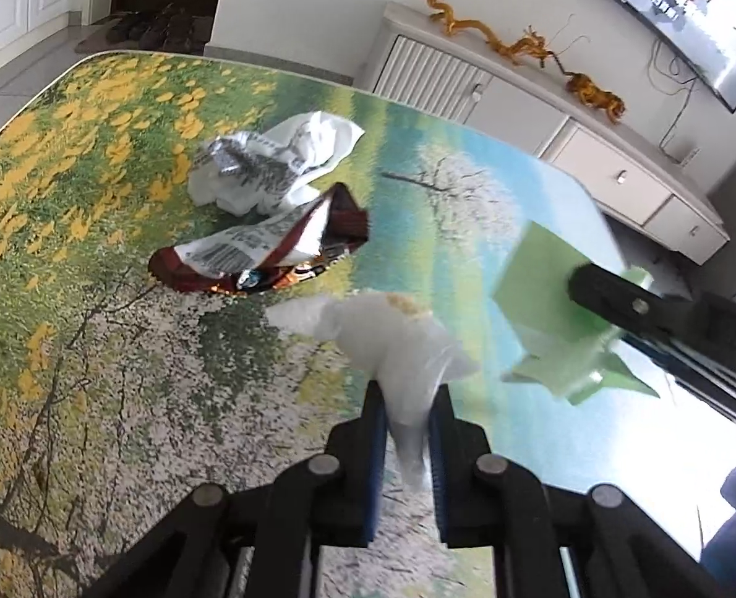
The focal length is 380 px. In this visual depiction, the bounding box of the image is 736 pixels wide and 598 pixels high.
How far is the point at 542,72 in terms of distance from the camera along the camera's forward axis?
1.028 m

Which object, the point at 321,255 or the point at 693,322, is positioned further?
the point at 321,255

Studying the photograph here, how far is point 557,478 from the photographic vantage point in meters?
0.165

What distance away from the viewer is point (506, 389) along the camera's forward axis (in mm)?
189

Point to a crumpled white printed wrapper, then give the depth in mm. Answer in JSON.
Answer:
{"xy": [271, 166], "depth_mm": 167}

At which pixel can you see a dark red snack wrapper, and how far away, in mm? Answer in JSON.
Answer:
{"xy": [265, 253], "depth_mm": 151}

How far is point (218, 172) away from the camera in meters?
0.166

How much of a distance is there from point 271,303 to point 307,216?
0.155 ft

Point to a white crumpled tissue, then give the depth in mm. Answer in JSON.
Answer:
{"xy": [398, 345], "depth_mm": 115}

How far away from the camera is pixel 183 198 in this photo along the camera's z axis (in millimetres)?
195

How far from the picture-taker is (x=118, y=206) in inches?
6.97

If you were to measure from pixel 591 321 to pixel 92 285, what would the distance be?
230 millimetres

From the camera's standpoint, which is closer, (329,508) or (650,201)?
(329,508)

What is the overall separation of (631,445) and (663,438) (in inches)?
1.80

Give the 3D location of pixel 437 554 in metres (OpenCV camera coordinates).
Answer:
(0.026, 0.106, 0.130)

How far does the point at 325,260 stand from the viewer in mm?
175

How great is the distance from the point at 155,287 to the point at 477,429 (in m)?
0.152

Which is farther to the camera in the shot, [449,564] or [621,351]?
[621,351]

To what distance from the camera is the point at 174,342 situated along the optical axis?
0.492 feet

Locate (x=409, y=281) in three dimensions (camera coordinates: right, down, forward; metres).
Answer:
(0.023, -0.010, 0.211)
